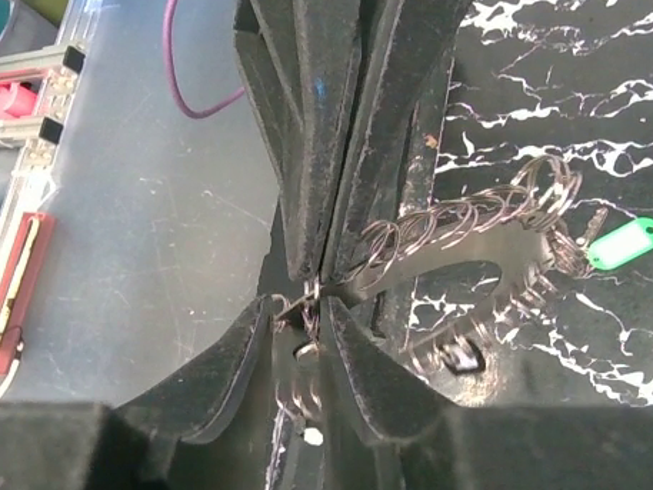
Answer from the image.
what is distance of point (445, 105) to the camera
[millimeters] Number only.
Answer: 484
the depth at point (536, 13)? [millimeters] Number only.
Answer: 467
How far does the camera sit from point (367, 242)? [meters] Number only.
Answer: 0.147
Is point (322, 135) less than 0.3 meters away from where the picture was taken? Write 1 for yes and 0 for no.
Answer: 1
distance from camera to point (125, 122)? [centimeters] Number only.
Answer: 68.8
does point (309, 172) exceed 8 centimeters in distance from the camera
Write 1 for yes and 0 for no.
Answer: 1
